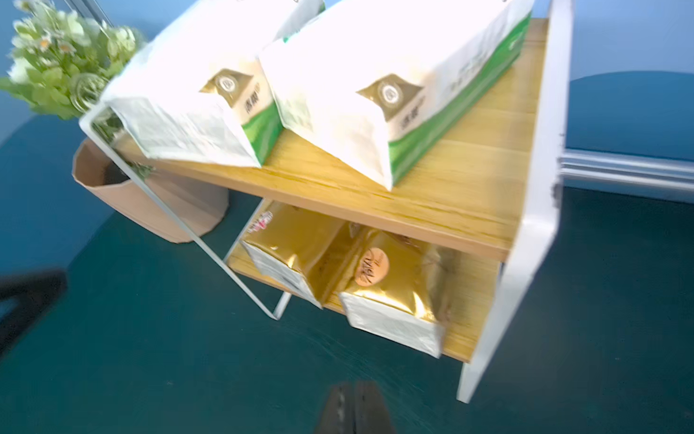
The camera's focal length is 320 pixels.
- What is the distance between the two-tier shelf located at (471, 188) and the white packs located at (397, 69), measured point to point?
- Roughly 67 mm.
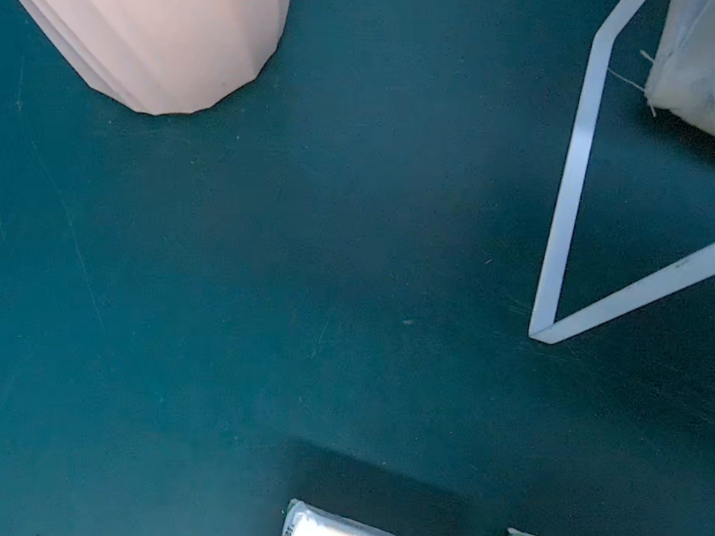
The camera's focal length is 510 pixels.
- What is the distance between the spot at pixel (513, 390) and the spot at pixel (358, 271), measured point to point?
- Roughly 103 mm.
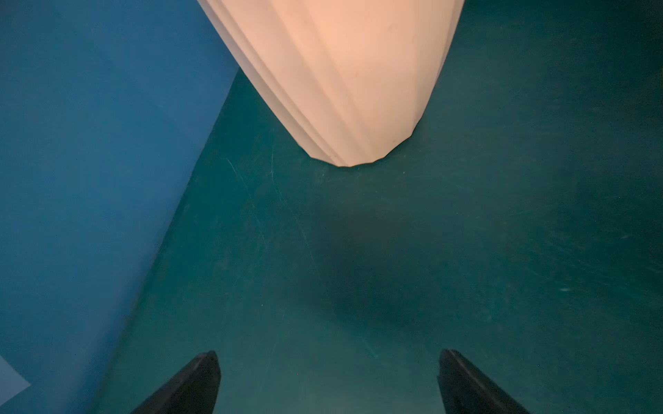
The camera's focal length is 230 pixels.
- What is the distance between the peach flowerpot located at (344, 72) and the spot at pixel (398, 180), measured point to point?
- Roughly 124 mm.
